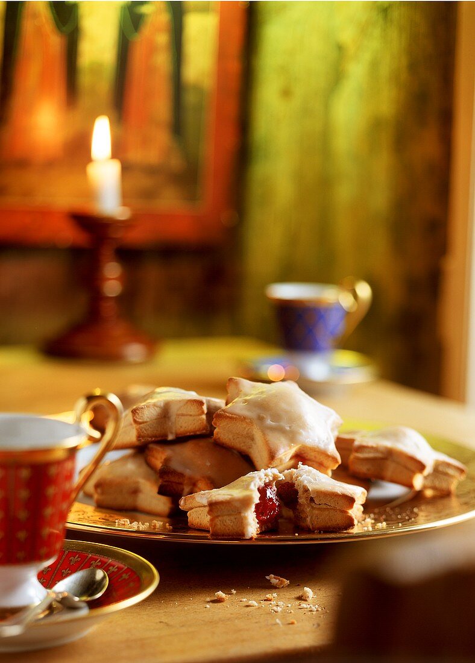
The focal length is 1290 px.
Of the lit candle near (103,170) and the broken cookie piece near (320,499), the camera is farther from the lit candle.
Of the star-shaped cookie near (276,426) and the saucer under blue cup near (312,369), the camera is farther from the saucer under blue cup.
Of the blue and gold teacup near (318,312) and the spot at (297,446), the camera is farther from the blue and gold teacup near (318,312).
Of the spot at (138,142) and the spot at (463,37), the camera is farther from the spot at (138,142).
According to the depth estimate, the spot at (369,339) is 134 cm from the camera.
